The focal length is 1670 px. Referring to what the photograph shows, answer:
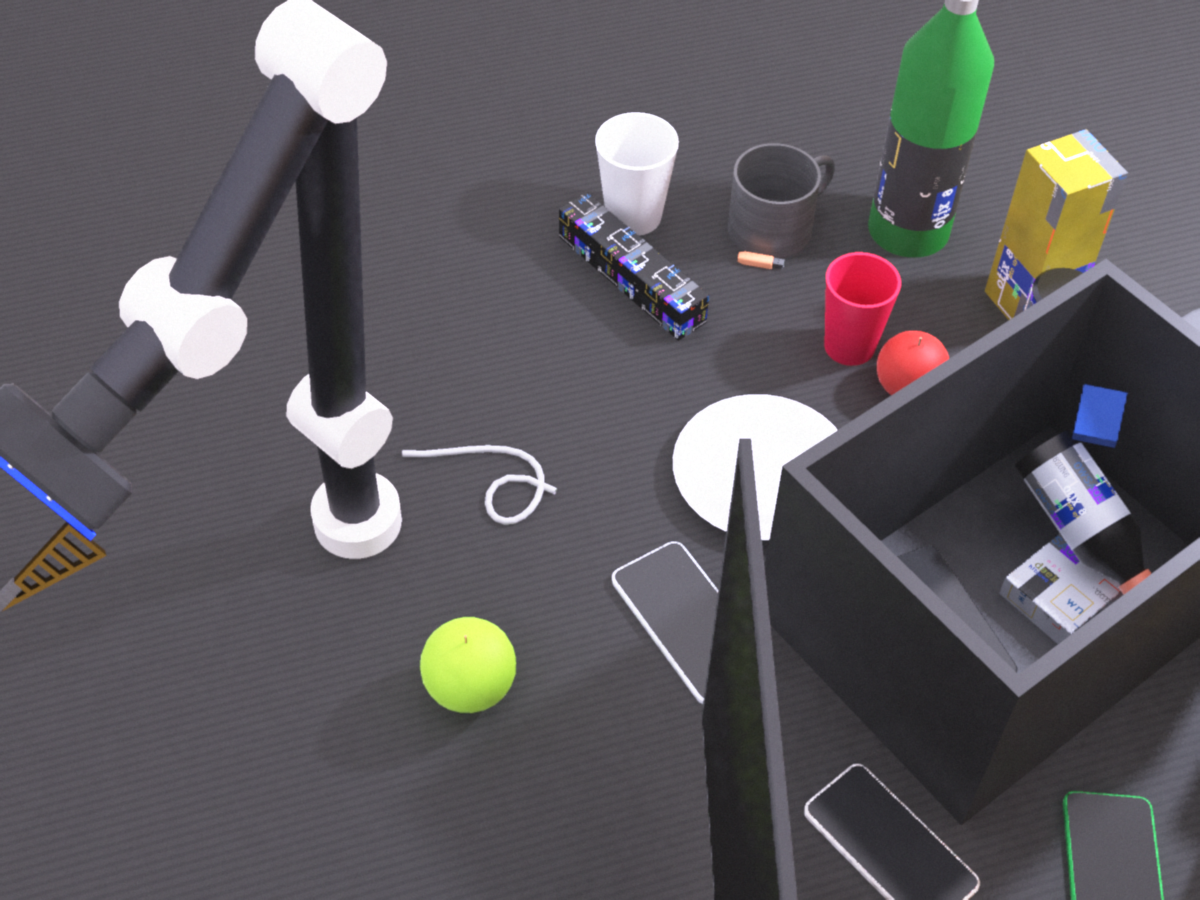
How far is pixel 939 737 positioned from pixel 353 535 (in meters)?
0.544

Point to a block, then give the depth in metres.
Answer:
(1099, 416), 1.460 metres

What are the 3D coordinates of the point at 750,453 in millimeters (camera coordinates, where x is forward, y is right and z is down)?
(1046, 94, 2)

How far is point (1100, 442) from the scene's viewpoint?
146.9cm

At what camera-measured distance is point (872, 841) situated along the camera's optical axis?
4.472 feet

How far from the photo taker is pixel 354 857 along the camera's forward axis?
1.356 metres

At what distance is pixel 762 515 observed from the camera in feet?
5.121

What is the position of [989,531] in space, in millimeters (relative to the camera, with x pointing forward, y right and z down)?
(1557, 364, 76)

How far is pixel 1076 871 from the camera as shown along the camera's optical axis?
135.0cm

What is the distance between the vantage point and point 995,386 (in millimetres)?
1471

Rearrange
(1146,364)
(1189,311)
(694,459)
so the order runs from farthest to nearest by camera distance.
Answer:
(1189,311)
(694,459)
(1146,364)

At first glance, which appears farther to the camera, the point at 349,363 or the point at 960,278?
the point at 960,278

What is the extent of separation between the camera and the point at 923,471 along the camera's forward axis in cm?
149.8

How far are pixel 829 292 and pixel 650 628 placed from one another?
0.381 metres

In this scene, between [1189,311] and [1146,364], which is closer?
[1146,364]

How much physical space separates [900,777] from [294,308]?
2.529 feet

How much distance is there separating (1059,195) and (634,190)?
1.398 ft

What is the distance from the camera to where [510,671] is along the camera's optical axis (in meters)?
1.407
